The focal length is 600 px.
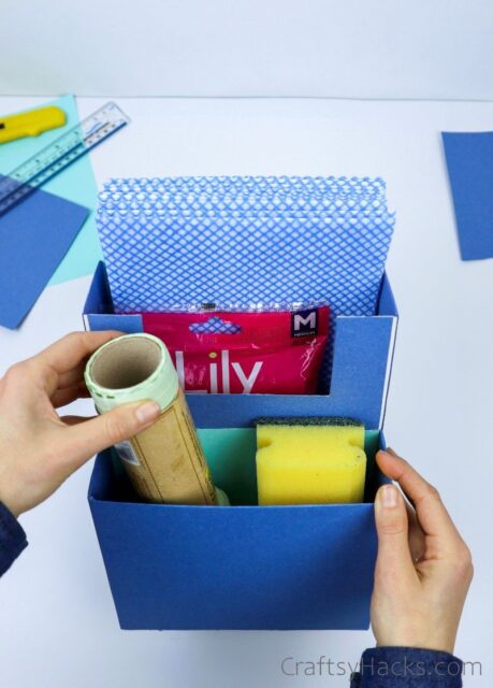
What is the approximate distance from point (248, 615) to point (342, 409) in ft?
0.69

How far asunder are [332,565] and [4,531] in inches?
10.5

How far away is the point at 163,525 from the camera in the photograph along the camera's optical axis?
18.8 inches

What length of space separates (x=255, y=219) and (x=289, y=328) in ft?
0.36

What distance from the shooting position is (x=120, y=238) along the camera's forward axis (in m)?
0.48

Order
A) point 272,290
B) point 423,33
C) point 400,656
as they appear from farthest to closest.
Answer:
1. point 423,33
2. point 272,290
3. point 400,656

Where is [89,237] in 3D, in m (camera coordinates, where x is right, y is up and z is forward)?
(-0.23, 0.16, 0.87)

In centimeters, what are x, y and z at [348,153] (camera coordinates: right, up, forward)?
(16, 30, 95)

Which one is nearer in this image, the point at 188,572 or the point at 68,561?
the point at 188,572

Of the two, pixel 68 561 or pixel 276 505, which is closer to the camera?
pixel 276 505

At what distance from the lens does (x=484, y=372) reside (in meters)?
0.74

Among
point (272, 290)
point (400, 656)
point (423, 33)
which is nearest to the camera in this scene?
point (400, 656)

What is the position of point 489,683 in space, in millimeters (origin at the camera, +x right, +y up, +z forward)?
(220, -308, 547)

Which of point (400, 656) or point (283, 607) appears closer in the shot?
point (400, 656)

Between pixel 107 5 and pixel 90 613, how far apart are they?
2.70ft

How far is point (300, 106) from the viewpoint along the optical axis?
3.36 ft

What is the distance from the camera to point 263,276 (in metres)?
0.52

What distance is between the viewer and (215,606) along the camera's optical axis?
547mm

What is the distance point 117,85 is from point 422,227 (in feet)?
1.84

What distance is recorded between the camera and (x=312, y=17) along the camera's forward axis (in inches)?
35.5

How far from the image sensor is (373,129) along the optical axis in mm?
989

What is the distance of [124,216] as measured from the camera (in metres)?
0.47

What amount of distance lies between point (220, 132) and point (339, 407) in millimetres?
623
